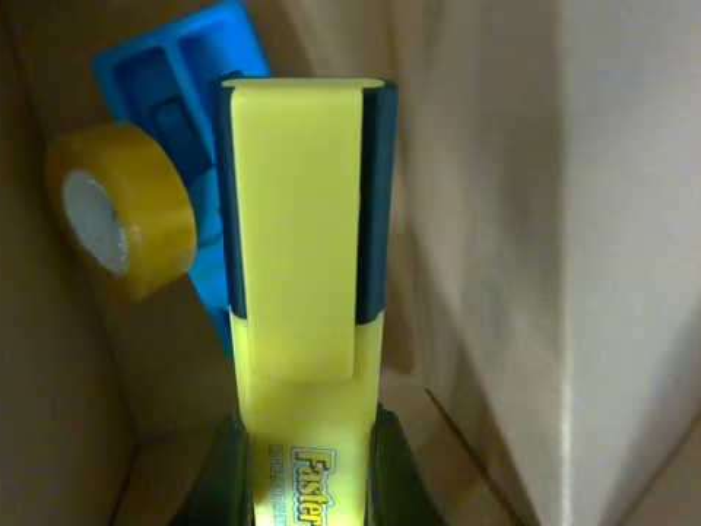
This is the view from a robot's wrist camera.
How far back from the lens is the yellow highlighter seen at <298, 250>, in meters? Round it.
About 0.07m.
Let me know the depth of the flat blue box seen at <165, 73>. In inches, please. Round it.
I'd estimate 6in.
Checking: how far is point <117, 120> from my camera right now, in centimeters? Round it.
Its depth is about 15cm.
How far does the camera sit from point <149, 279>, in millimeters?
Roughly 145mm.
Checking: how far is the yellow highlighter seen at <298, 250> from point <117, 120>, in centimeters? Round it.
It's about 11cm.
